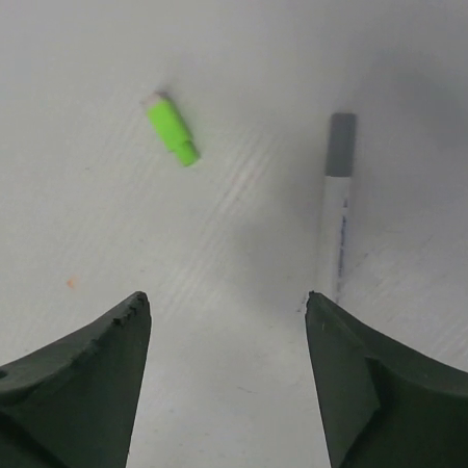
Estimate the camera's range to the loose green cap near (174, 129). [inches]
8.4 in.

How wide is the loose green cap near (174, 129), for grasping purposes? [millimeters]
16 mm.

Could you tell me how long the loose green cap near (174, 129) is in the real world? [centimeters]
4.5 cm.

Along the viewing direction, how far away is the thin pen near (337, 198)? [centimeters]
20.9 cm.

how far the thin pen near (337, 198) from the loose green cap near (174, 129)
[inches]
3.6 in.

